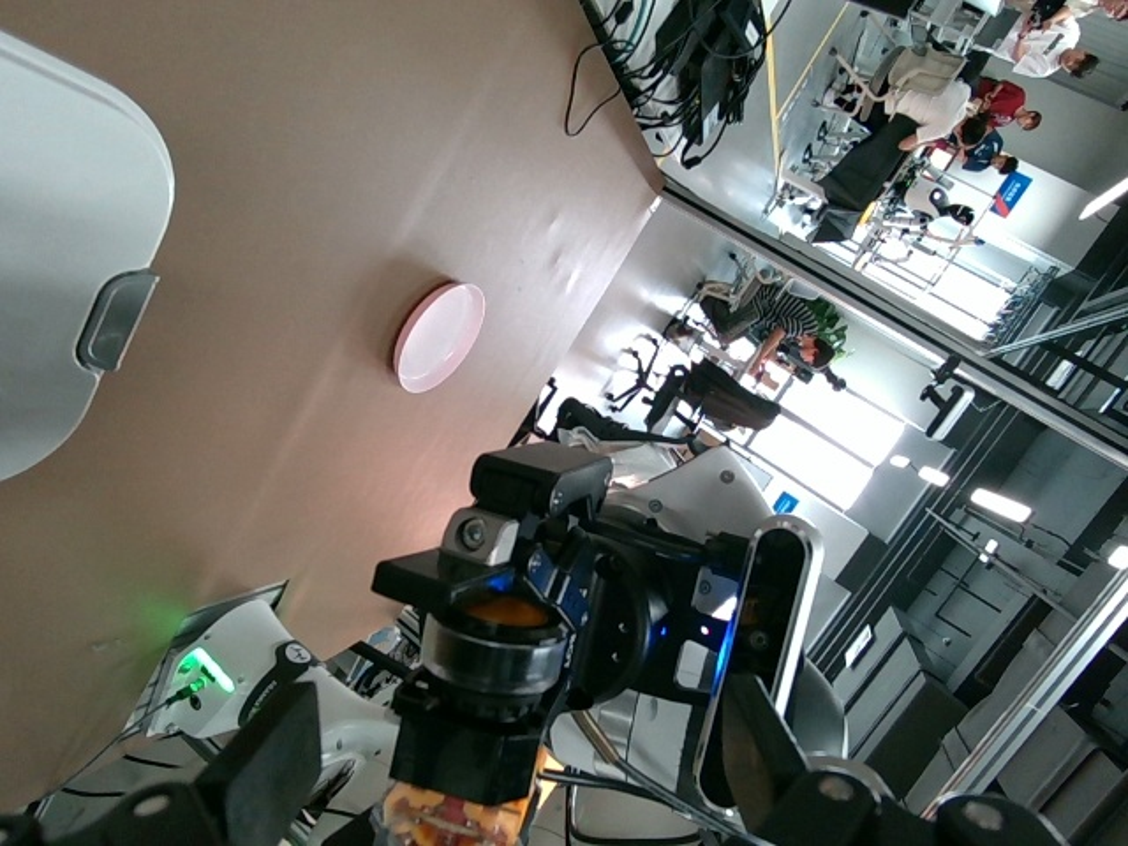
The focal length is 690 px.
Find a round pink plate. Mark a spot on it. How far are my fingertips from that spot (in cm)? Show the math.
Where the fingertips would meet: pixel (526, 688), depth ≈ 16.4 cm
Round pink plate: pixel (439, 335), depth ≈ 101.8 cm
Forward = object depth - fingertip depth = 101.8 - 16.4 = 85.4 cm
Right of the fingertips ≈ -18.3 cm
Down from the fingertips ≈ -20.3 cm
Straight-line distance = sqrt(forward^2 + right^2 + down^2) = sqrt(85.4^2 + (-18.3)^2 + (-20.3)^2) = 89.7 cm
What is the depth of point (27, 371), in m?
0.36
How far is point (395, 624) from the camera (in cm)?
167.2
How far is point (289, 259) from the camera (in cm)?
69.4
